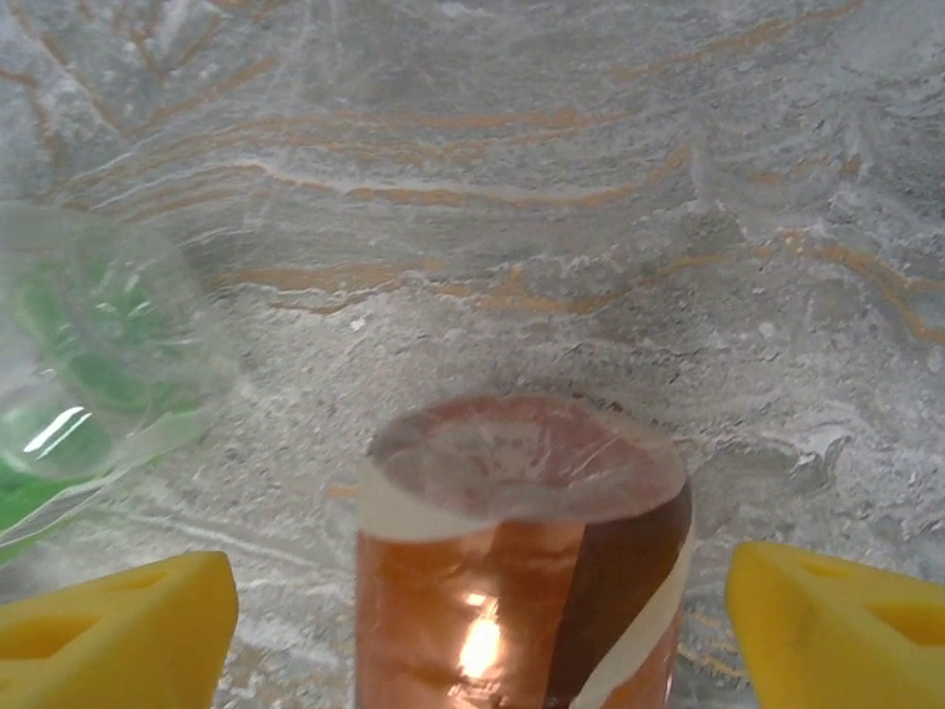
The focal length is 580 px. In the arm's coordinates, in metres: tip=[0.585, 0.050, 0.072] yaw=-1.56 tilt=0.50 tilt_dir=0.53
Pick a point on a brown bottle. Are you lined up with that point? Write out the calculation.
Brown bottle: pixel (517, 562)
Where the gripper would land: (481, 573)
Gap right in the picture: about 0.008 m
Gap up in the picture: about 0.007 m
Picture right, in the arm's axes = (cos(yaw), sin(yaw)) = (cos(-1.56), sin(-1.56)) = (0.011, -1.000)
Picture up, in the arm's axes = (-sin(yaw), cos(yaw)) = (1.000, 0.011)
Move = gap right * picture right + gap up * picture up = 0.008 * (0.011, -1.000) + 0.007 * (1.000, 0.011) = (0.007, -0.008) m
New position = tip + move = (0.585, 0.050) + (0.007, -0.008) = (0.592, 0.042) m
Distance to move = sqrt(0.007^2 + (-0.008)^2) = 0.011 m
Lined up (within 0.02 m)? 0.011 < 0.02, so yes
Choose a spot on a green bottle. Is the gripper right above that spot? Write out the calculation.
Green bottle: pixel (74, 370)
Where the gripper would land: (481, 573)
Gap right in the picture: about -0.081 m
Gap up in the picture: about 0.034 m
Picture right, in the arm's axes = (cos(yaw), sin(yaw)) = (cos(-1.56), sin(-1.56)) = (0.011, -1.000)
Picture up, in the arm's axes = (-sin(yaw), cos(yaw)) = (1.000, 0.011)
Move = gap right * picture right + gap up * picture up = -0.081 * (0.011, -1.000) + 0.034 * (1.000, 0.011) = (0.033, 0.081) m
New position = tip + move = (0.585, 0.050) + (0.033, 0.081) = (0.618, 0.131) m
Distance to move = sqrt(0.033^2 + 0.081^2) = 0.087 m
Lined up (within 0.02 m)? 0.087 >= 0.02, so no
